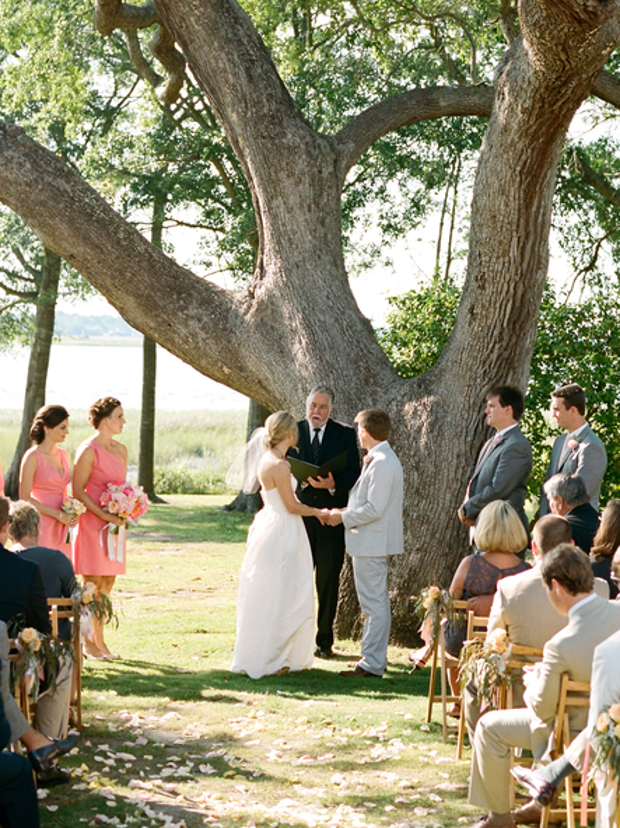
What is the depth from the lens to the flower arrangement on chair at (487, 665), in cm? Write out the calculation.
Opposite edges: (500, 628), (482, 712)
Actual span across the line of sight ~ 42.2 cm
Span in the image = sqrt((500 - 482)**2 + (712 - 628)**2) = 86 px
Focal length ~ 1340 px
Distance from the camera = focal length * actual span / span in the image = 1340 * 42.2 / 86 = 657.5 cm
